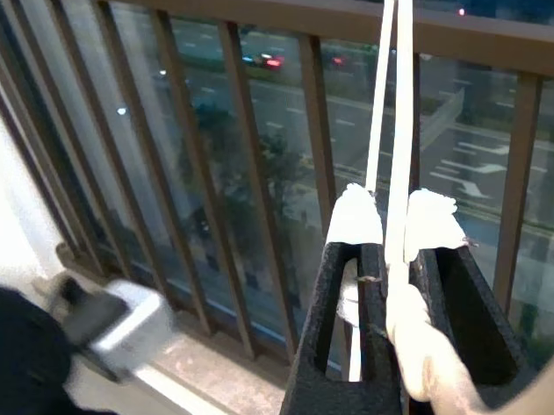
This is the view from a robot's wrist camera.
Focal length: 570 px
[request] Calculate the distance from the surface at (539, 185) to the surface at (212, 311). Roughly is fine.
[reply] Around 84 cm.
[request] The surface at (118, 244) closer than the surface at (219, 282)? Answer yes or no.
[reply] No.
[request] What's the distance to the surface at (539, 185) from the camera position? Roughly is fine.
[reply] Around 54 cm.
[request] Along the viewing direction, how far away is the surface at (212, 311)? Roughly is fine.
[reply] Around 123 cm.
